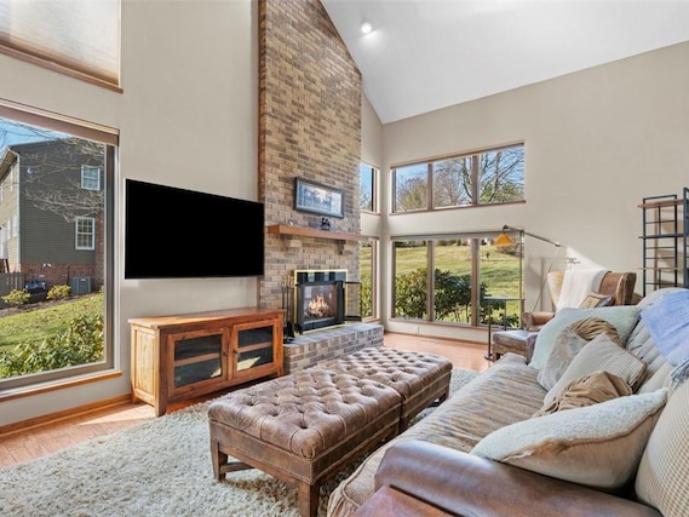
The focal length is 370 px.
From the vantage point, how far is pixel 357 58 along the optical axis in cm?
584

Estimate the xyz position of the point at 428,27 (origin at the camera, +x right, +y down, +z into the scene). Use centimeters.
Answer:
(115, -319, 506)

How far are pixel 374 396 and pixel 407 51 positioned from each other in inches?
206

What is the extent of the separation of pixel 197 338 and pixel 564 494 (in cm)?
289

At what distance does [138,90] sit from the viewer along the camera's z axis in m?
3.25

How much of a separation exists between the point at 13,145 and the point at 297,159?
2825 mm

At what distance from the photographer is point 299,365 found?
12.8 ft

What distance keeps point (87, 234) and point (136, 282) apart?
0.55 m

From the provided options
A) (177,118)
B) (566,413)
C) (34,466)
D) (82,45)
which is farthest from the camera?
(177,118)

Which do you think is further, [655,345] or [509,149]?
[509,149]

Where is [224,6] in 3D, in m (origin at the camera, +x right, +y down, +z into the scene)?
(-1.31, -2.75, 3.96)

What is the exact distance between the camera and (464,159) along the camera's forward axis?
592 cm

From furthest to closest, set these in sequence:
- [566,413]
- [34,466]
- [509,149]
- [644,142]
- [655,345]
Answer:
1. [509,149]
2. [644,142]
3. [34,466]
4. [655,345]
5. [566,413]

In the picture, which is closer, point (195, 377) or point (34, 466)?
point (34, 466)

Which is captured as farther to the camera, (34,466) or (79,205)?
(79,205)

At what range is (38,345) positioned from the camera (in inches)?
109

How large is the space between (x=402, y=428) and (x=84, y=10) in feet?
13.2

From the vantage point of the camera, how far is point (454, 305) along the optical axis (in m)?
5.96

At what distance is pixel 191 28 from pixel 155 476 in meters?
3.91

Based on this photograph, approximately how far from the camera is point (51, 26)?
9.16 feet

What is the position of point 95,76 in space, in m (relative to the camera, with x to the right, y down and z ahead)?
(-2.08, -1.51, 3.01)

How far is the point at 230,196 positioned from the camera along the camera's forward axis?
4.03 metres

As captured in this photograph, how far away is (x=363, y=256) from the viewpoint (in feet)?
21.2
